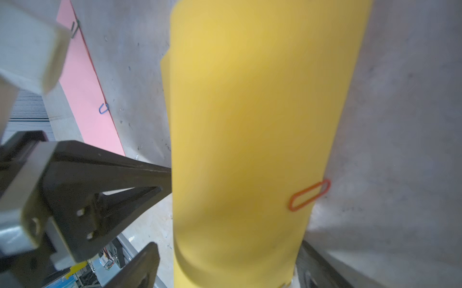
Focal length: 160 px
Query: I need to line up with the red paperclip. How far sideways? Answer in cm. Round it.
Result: Right: 4 cm.
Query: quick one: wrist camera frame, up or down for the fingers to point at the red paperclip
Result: Up.
